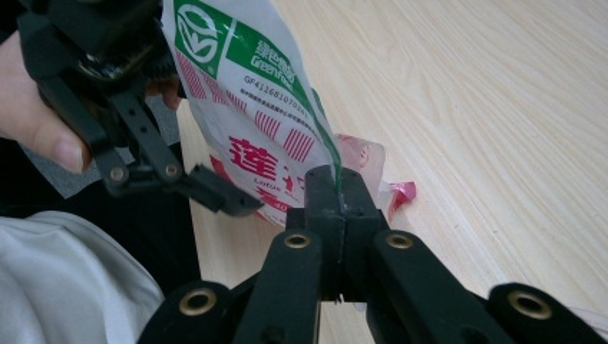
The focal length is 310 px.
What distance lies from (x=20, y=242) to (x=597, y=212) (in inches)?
18.49

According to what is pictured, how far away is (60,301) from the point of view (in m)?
0.246

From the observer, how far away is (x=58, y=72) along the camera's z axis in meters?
0.136

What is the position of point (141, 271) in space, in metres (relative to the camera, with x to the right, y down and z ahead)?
(-0.156, 0.096, 0.299)

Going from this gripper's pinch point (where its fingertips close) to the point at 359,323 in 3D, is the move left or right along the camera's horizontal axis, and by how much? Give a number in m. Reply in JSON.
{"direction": "right", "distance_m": 0.029}

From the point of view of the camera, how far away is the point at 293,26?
0.377 m

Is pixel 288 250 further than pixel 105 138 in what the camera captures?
No

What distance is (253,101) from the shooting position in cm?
9.8

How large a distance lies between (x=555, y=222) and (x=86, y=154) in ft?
1.035

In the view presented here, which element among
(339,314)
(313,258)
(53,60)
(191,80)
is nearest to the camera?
(313,258)

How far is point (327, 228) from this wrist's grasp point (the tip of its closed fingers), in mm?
34

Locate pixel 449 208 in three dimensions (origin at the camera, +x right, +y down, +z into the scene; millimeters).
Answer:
(117, 30, 249)

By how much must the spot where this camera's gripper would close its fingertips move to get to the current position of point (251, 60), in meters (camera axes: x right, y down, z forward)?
(-0.024, -0.039, -0.022)

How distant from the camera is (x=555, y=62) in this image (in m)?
0.325

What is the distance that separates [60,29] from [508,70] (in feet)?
1.223

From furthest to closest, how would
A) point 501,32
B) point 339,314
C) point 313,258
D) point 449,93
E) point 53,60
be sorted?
point 501,32
point 449,93
point 339,314
point 53,60
point 313,258

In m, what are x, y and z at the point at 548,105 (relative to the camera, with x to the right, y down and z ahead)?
(0.235, -0.064, 0.297)

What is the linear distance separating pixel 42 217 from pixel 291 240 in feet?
1.244

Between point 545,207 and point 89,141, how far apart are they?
310 mm

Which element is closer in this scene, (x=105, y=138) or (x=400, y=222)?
(x=105, y=138)

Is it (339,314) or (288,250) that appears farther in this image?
(339,314)

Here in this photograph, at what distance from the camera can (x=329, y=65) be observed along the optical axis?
0.339 metres

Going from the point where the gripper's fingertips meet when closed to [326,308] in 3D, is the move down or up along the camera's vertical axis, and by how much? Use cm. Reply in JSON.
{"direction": "down", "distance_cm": 8.8}

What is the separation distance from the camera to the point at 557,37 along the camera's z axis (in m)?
0.344

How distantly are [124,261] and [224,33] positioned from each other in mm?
286

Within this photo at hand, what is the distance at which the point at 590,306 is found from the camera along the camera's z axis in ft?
0.684

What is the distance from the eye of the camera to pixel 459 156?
0.272 m
